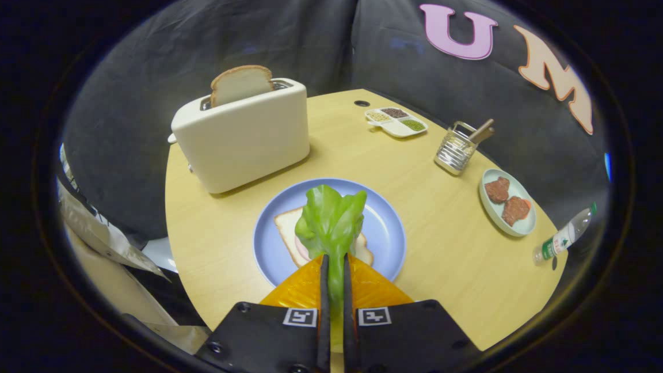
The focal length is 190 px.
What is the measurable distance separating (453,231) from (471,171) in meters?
0.213

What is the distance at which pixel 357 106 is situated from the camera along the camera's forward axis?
578 millimetres

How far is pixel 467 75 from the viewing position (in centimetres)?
37.0

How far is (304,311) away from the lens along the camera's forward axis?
0.218 ft

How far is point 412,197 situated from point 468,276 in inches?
7.96

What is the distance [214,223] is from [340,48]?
2.839 feet

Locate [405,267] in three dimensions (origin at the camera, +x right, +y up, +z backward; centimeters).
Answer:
(10.8, -13.8, -24.0)

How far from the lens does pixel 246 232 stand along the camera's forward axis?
265 mm

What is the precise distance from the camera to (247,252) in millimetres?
242

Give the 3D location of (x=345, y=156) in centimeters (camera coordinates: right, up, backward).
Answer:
(2.9, 7.4, -39.7)

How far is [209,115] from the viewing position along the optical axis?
0.628 feet

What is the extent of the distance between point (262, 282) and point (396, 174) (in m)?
0.327

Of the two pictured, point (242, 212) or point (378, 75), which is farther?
point (378, 75)

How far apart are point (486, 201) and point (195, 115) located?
0.528 m

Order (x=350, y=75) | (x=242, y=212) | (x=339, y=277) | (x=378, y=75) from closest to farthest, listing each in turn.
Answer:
(x=339, y=277) → (x=242, y=212) → (x=378, y=75) → (x=350, y=75)

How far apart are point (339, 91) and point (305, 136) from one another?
2.099 feet

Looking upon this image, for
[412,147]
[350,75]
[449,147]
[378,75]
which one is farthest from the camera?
[350,75]

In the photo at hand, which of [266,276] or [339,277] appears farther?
[266,276]

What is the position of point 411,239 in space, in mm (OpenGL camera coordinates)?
(127, -97, -272)

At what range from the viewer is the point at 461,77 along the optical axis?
395 mm

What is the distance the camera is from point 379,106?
0.591m

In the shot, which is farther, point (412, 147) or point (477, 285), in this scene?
point (412, 147)

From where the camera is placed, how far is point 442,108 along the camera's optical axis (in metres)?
0.537
